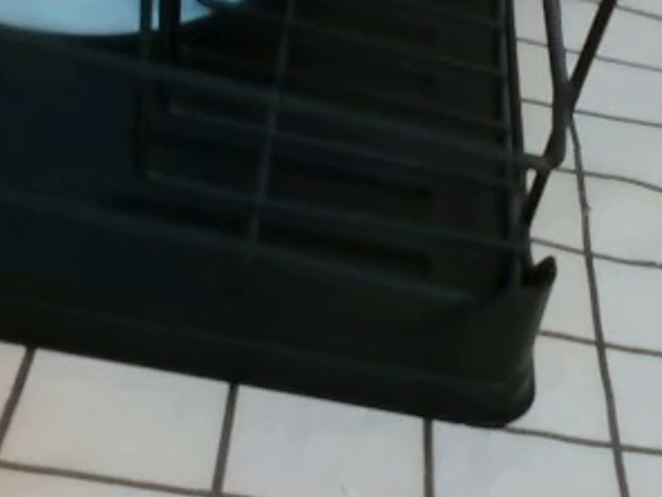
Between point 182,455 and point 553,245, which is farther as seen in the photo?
point 553,245

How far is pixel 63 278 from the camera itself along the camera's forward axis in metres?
0.333

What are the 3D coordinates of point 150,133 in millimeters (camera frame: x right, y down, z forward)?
(-50, -32, 381)

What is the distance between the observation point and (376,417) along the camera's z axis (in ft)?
1.123

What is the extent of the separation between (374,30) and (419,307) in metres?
0.146

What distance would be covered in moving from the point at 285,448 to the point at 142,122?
3.71 inches

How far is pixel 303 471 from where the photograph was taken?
32.3 cm

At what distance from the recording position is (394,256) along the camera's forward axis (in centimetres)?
36.2

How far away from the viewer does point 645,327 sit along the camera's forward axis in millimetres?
399

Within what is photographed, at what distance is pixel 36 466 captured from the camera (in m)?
0.307

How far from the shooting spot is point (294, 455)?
0.326m

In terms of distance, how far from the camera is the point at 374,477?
32.7cm

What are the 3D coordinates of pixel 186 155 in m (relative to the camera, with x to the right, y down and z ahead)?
(-0.040, -0.026, 0.378)

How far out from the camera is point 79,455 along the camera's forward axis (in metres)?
0.313

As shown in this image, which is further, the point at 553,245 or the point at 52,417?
the point at 553,245

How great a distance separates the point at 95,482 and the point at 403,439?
0.078 metres

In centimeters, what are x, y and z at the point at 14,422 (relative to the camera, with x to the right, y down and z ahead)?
(-7.3, 4.0, 31.6)

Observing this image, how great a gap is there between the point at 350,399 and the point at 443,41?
159mm

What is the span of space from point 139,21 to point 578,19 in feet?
0.742
